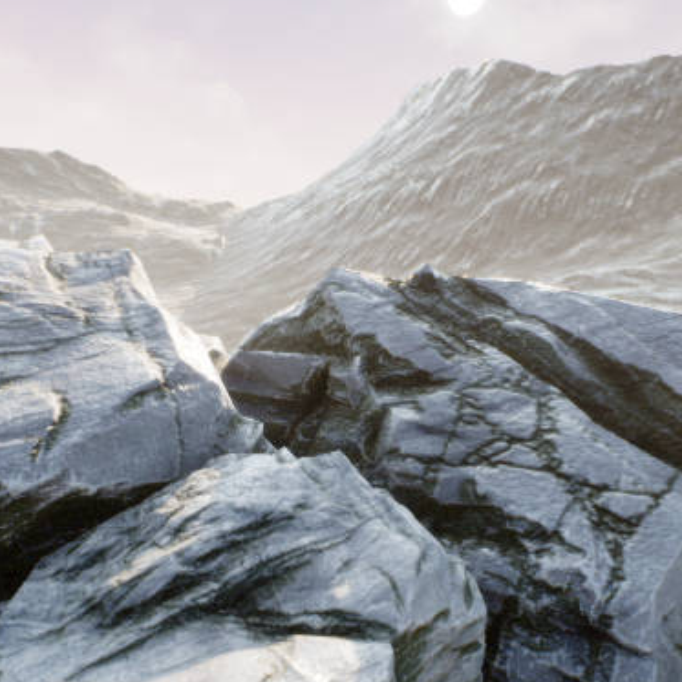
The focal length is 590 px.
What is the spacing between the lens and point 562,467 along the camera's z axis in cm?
1186

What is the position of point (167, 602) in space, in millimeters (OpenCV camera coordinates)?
(-2469, 3712, 7952)

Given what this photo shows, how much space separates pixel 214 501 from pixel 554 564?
5.98 metres

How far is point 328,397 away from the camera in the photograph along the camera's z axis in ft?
51.6

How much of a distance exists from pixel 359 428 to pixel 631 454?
5847 mm

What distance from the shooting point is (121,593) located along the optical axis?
8.10 meters

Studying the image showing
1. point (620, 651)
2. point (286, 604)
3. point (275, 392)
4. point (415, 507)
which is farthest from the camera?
point (275, 392)

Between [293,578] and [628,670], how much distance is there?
5.67 m

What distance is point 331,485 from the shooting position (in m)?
10.5

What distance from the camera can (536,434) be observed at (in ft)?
41.4

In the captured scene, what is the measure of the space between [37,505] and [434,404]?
8.34 meters

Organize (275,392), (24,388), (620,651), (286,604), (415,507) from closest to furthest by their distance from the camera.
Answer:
(286,604)
(620,651)
(24,388)
(415,507)
(275,392)

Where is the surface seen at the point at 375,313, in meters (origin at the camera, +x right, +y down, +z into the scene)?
(0.89, -0.69, 16.07)

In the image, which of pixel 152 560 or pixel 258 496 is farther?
pixel 258 496

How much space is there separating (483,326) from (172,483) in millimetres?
9414

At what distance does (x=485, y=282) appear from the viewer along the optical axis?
56.4 ft

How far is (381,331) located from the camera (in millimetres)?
15500

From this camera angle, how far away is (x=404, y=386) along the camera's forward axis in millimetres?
14433

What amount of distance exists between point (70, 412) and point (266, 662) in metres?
5.65

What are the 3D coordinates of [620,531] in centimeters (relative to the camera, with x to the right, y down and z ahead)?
(501, 347, 1080)

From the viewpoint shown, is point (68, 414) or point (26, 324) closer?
point (68, 414)

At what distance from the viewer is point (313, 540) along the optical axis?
9091mm

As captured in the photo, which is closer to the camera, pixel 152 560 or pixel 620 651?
pixel 152 560
